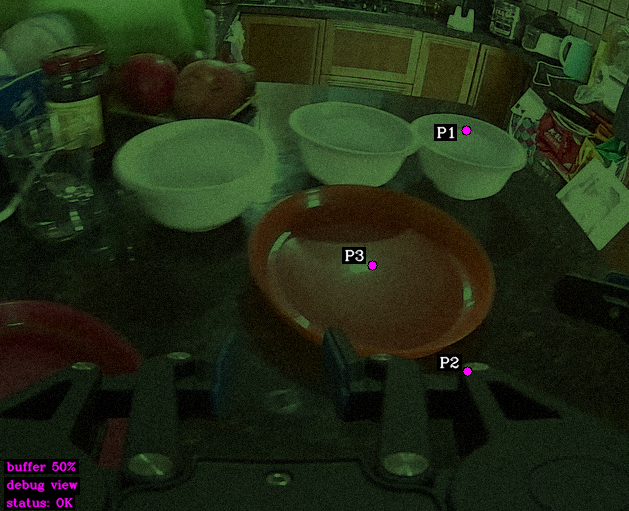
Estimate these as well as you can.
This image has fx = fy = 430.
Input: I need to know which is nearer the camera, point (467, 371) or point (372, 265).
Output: point (467, 371)
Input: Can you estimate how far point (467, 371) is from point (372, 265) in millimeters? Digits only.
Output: 259
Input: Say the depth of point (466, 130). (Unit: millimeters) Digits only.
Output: 484
